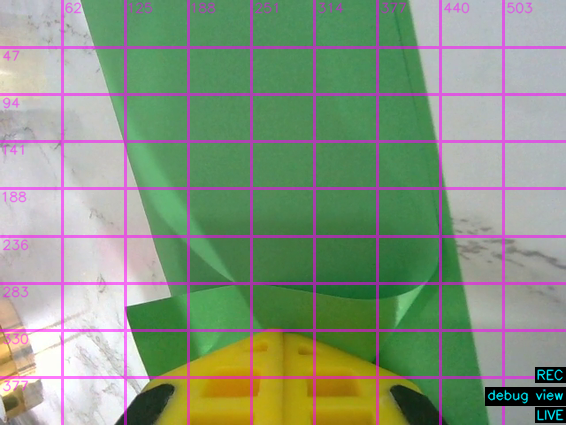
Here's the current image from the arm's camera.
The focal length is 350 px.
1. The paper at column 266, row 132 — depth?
0.081 metres
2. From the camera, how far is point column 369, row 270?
0.072 metres
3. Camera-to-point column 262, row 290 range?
0.093 metres
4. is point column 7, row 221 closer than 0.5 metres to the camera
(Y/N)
Y
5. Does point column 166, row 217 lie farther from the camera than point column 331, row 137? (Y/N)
Y
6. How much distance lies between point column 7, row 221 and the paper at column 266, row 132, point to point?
0.289 metres
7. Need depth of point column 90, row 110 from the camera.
0.137 metres
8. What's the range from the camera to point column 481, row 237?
0.057 metres
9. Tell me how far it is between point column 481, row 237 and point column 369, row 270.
0.022 metres
